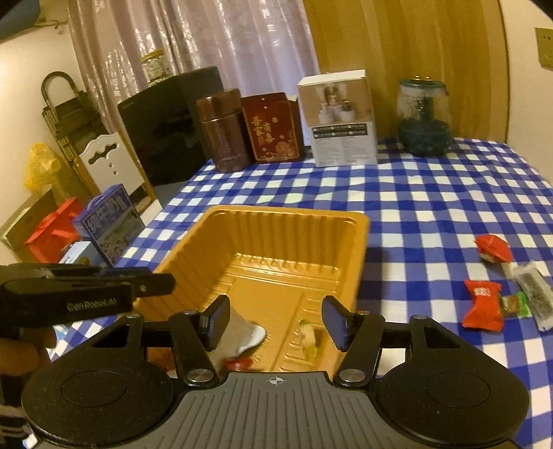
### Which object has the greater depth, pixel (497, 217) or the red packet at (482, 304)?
pixel (497, 217)

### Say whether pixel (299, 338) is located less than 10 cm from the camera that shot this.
no

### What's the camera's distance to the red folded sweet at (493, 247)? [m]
~0.209 m

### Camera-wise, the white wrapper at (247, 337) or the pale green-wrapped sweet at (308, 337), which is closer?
the pale green-wrapped sweet

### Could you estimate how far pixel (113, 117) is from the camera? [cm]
~164.6 cm

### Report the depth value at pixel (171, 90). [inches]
~26.5 in

